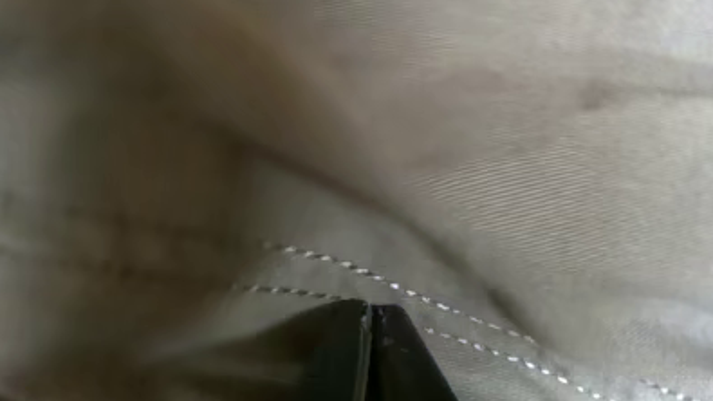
Check whether the grey cloth at <473, 58> sits less than 20 millimeters away from the jaw tips.
no
